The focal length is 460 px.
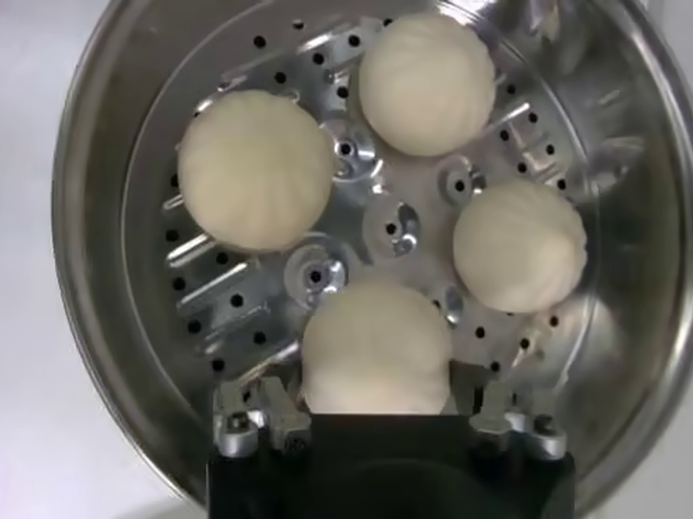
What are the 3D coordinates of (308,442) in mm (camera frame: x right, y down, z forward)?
(-12, 58, 146)

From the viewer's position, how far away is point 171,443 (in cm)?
20.2

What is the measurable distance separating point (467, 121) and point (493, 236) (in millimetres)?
61

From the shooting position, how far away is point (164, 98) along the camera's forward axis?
0.746ft

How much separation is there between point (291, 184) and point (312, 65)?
90 millimetres

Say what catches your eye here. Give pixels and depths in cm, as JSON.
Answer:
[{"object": "tray", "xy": [384, 223], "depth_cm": 25.9}]

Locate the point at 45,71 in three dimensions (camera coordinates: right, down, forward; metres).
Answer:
(-0.238, -0.149, 0.368)

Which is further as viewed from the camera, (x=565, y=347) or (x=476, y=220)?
(x=565, y=347)

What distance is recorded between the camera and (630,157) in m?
0.24

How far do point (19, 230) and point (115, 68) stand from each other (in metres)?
0.25

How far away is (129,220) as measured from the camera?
217 mm

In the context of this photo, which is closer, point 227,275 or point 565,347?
point 227,275

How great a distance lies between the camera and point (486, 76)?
23.6 cm

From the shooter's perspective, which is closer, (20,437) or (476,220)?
(476,220)

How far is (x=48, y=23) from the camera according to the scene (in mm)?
371

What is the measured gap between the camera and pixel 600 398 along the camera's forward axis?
0.23 meters

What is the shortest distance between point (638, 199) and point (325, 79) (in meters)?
0.18

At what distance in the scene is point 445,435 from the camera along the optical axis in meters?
0.15
